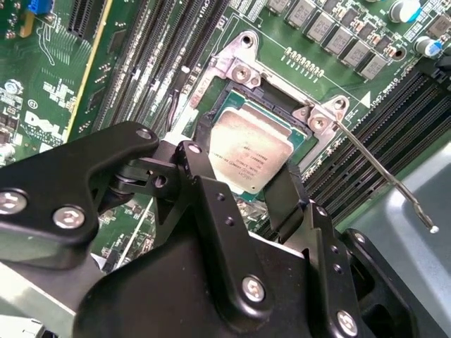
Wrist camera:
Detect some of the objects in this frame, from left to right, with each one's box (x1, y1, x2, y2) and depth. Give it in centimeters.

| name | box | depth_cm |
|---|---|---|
| green motherboard | [0, 0, 451, 265] | 14.0 |
| black memory slot | [94, 0, 165, 130] | 12.4 |
| black memory slot | [113, 0, 188, 124] | 14.5 |
| black memory slot | [132, 0, 204, 127] | 14.8 |
| white blue capacitor | [414, 36, 443, 58] | 11.7 |

